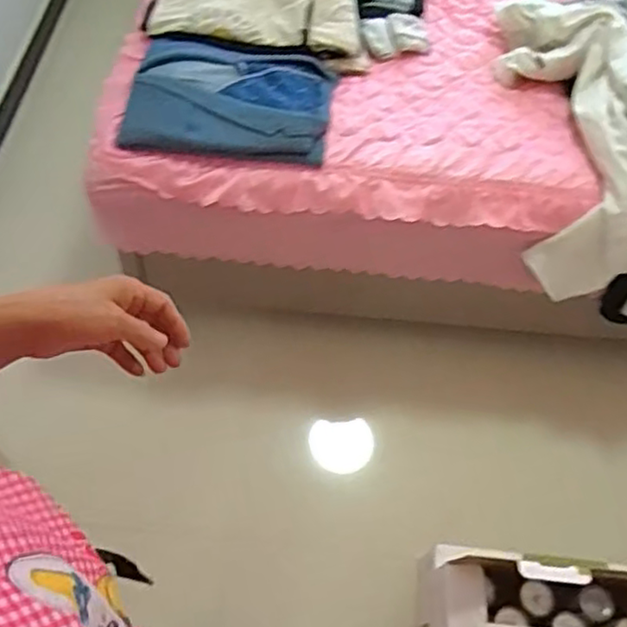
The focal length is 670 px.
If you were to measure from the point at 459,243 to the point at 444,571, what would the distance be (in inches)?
22.64

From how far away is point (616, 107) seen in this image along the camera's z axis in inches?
48.10

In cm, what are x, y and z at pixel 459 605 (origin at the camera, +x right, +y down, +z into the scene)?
(22.7, 45.4, 111.6)

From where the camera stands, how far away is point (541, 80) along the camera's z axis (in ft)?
4.456

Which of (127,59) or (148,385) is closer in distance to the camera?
(127,59)

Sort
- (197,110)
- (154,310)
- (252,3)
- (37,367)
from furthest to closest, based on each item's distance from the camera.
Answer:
(37,367), (252,3), (197,110), (154,310)

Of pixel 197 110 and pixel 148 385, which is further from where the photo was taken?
pixel 148 385

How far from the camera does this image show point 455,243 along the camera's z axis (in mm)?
1285

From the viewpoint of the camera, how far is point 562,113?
52.34 inches

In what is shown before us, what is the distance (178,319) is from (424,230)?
77.5 centimetres

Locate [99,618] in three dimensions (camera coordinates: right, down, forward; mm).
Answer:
(-105, 147, 338)

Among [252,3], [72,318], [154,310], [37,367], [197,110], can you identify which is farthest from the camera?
[37,367]

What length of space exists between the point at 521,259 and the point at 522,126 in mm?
262

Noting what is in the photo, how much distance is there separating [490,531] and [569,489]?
227 mm

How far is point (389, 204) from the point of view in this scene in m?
1.213

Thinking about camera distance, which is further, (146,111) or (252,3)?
(252,3)

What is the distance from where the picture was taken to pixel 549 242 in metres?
1.271

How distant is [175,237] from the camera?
1268 millimetres

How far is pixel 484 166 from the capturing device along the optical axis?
1239 mm

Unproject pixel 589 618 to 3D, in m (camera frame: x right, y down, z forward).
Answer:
(0.429, 0.471, 1.120)

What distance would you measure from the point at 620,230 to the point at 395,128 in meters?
0.445

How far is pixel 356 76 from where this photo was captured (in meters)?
1.339

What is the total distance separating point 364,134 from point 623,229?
1.625 feet
